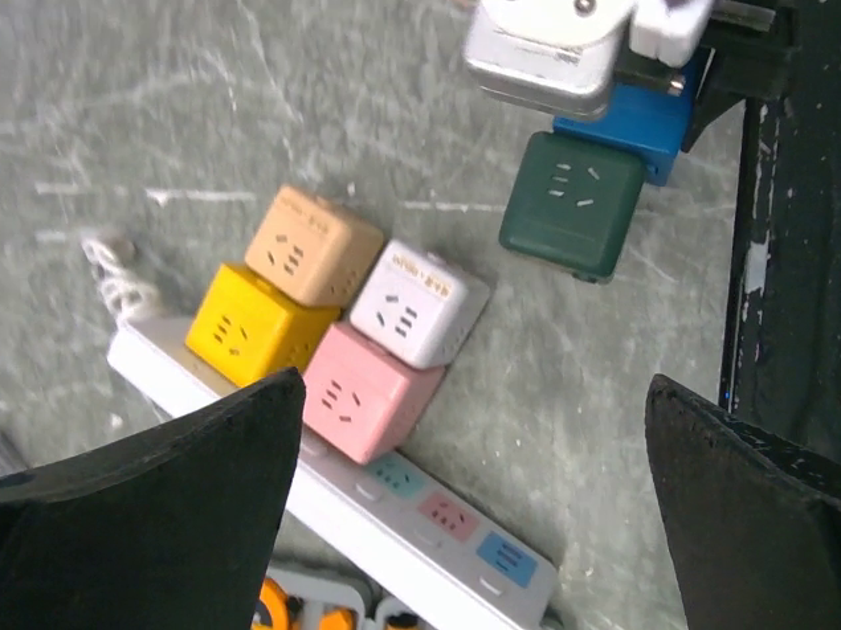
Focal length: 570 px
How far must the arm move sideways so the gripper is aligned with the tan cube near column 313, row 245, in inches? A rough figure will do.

4 in left

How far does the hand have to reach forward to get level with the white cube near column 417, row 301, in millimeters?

Approx. 130 mm

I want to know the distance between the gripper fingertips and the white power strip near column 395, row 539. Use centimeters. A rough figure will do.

Approx. 18 cm

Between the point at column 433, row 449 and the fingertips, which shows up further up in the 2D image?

The fingertips

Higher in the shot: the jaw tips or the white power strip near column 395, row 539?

The jaw tips

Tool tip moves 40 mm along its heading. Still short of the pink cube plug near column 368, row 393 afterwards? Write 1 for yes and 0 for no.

1

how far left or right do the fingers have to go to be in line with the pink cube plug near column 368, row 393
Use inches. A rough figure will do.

3 in left

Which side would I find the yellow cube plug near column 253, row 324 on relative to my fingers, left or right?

Left

